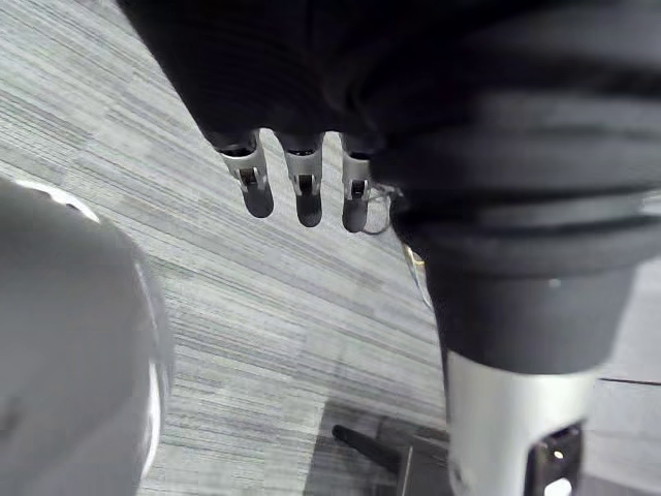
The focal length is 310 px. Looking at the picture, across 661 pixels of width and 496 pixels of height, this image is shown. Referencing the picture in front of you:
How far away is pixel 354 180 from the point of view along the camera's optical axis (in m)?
0.146

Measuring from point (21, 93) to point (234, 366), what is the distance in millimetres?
543

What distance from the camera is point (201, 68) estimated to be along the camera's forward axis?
72mm

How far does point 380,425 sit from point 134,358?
672 millimetres

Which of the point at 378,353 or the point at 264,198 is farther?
the point at 378,353

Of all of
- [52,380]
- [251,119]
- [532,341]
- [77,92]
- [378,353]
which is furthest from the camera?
[378,353]

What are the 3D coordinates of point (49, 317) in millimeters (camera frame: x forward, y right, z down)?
(128, -119, 24)

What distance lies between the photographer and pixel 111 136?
512 mm

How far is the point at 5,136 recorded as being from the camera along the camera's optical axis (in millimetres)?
442

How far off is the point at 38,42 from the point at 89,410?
0.636 metres

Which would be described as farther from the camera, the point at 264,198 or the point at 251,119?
the point at 264,198

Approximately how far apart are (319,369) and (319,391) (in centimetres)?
4.4

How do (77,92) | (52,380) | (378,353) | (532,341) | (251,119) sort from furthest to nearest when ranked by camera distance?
(378,353) → (77,92) → (52,380) → (251,119) → (532,341)

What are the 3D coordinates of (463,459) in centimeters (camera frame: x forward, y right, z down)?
(7.5, 3.0, 4.8)

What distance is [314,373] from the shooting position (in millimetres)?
657

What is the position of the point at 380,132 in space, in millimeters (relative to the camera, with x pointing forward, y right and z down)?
(59, 8, -24)

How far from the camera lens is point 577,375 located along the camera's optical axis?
62 mm

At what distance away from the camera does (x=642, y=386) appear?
60.4cm

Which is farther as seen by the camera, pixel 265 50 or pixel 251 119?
pixel 251 119

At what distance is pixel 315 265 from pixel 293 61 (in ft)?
2.083

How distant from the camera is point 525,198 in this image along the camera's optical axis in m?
0.051

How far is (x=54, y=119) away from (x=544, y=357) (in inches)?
26.54

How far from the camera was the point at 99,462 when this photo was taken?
5.73 inches
